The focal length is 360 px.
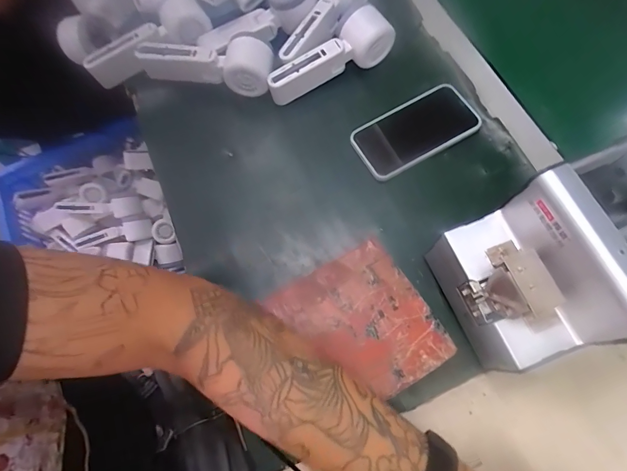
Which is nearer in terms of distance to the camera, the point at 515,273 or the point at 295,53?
the point at 515,273

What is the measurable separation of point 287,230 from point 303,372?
0.651 ft

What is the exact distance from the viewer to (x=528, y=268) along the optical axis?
0.277 m

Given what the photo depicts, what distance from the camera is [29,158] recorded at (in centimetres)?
81.6

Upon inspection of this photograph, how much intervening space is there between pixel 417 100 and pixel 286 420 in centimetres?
38.1

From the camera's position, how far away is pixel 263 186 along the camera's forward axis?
433 millimetres

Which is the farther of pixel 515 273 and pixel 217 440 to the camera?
pixel 217 440

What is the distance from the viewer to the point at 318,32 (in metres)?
0.446

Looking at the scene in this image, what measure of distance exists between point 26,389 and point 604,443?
477mm

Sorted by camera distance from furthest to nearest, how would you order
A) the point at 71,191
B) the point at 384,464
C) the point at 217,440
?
the point at 71,191, the point at 217,440, the point at 384,464

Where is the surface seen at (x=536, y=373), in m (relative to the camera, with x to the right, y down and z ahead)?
(0.214, 0.133, 0.346)

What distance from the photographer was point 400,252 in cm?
39.4

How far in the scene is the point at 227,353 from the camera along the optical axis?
0.238 meters

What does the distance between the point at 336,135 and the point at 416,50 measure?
6.54 inches

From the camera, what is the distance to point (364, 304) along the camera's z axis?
1.103 feet

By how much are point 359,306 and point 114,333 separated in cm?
20.1

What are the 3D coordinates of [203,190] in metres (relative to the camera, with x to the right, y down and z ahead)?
(-0.132, -0.053, 0.432)

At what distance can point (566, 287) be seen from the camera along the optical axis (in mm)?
285

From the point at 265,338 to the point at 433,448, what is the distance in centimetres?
13.5

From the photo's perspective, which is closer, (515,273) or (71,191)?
(515,273)

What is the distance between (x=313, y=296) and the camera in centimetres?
34.2

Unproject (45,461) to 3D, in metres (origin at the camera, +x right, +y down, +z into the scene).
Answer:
(-0.183, 0.154, 0.247)

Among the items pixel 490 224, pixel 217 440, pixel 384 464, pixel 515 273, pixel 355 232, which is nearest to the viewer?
pixel 384 464
